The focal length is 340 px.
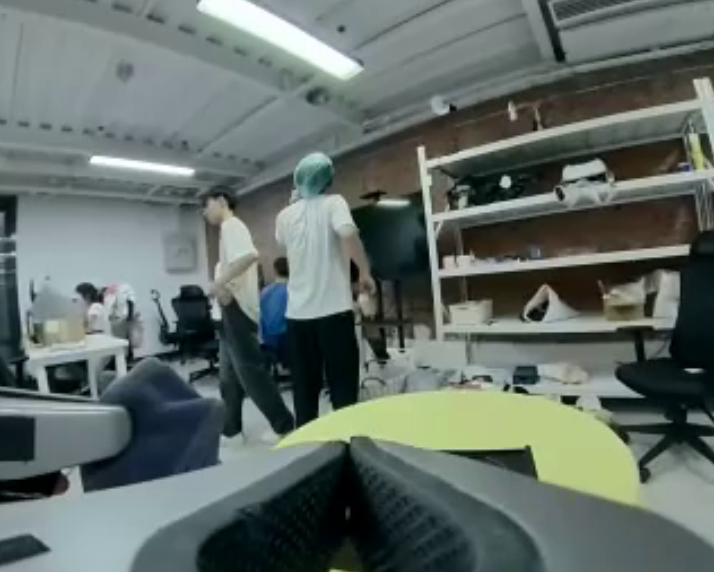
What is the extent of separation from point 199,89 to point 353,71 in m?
1.689

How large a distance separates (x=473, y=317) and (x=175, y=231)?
216.66 inches

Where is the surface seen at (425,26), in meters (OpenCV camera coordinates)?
(0.530, -1.967, 2.186)

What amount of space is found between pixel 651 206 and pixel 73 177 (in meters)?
7.070

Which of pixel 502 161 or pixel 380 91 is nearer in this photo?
pixel 502 161

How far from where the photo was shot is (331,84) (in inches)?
124.05

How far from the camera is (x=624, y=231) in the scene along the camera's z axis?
7.652 feet

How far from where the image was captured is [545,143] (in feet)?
7.326

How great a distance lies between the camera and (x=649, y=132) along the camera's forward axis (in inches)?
77.47

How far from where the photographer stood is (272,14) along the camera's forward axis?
5.464ft

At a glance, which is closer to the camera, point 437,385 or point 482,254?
point 437,385

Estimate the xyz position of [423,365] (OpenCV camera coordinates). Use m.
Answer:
(0.661, 0.787, 3.327)

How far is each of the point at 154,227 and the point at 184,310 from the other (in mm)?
2430

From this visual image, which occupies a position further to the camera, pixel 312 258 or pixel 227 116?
pixel 227 116

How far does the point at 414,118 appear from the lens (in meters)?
3.324

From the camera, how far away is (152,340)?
5352mm

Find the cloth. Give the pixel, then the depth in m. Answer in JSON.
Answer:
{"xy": [161, 419], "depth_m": 0.165}

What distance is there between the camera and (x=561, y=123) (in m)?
2.580
